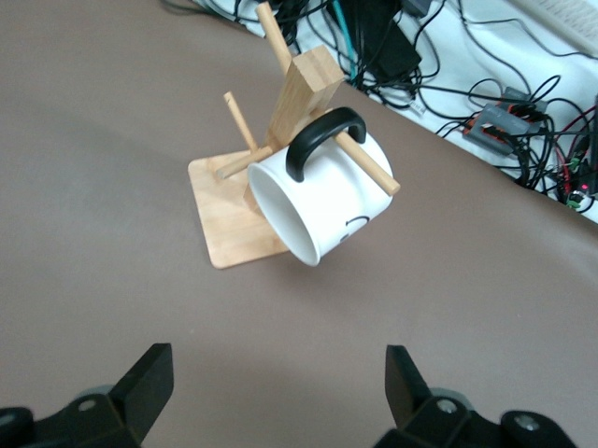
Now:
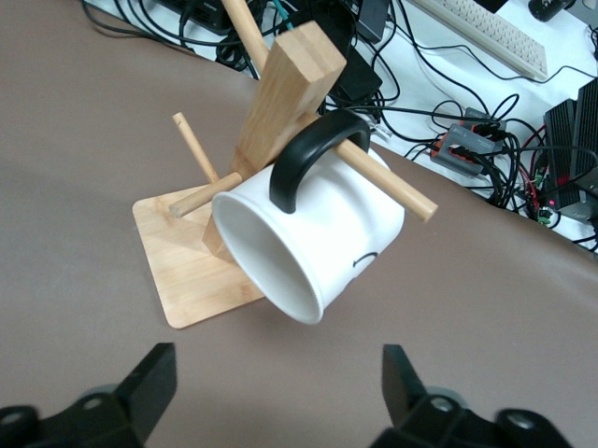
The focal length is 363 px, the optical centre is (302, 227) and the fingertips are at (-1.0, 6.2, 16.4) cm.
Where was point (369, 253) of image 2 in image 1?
[360, 216]
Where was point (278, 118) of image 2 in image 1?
[296, 112]
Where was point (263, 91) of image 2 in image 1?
[286, 91]
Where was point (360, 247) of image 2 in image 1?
[353, 212]
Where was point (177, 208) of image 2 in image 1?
[221, 172]
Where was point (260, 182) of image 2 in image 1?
[280, 158]
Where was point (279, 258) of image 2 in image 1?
[297, 215]
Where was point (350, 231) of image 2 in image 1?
[346, 199]
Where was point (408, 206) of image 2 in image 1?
[381, 186]
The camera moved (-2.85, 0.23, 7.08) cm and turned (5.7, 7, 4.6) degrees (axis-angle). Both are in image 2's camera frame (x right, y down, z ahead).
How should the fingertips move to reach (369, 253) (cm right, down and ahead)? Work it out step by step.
Same point in image 1: (360, 216)
Lens distortion: small
Without the rotation = (360, 216) rotated by (-5.7, -7, -4.6) degrees = (316, 249)
Shift in x = 316 - 369 = -53 px
Pixels from centre = 316 - 302 = 14 px
Depth = (focal length * move right - pixels from centre * move ahead) / shift = (363 * (-2.85) - 14 * 7.08) / (-53) = (-1034.55 - 99.12) / (-53) = -1133.67 / (-53) = 21.4 cm
Right of the camera = (x - centre x) * depth / focal length = (369 - 302) * 21.4 / 363 = 3.9 cm
Down from the camera = (y - centre y) * depth / focal length = (253 - 227) * 21.4 / 363 = 1.5 cm
Offset = (right, down, depth) - fingertips = (3.9, 1.5, 21.4) - (-1.0, 6.2, 16.4) = (4.9, -4.7, 5.0) cm
If I closed now, would that point be between the fingertips? no
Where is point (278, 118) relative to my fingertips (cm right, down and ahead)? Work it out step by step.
Same point in image 1: (296, 112)
Lens distortion: small
Without the rotation = (296, 112) rotated by (-5.7, -7, -4.6) degrees = (244, 152)
Shift in x = 244 - 278 = -34 px
Pixels from centre = 244 - 302 = -58 px
Depth = (focal length * move right - pixels from centre * move ahead) / shift = (363 * (-2.85) - (-58) * 7.08) / (-34) = (-1034.55 - (-410.64)) / (-34) = -623.91 / (-34) = 18.4 cm
Right of the camera = (x - centre x) * depth / focal length = (278 - 302) * 18.4 / 363 = -1.2 cm
Down from the camera = (y - centre y) * depth / focal length = (118 - 227) * 18.4 / 363 = -5.5 cm
Offset = (right, down, depth) - fingertips = (-1.2, -5.5, 18.4) - (-1.0, 6.2, 16.4) = (-0.2, -11.7, 2.0) cm
If I closed now, would that point be between the fingertips? no
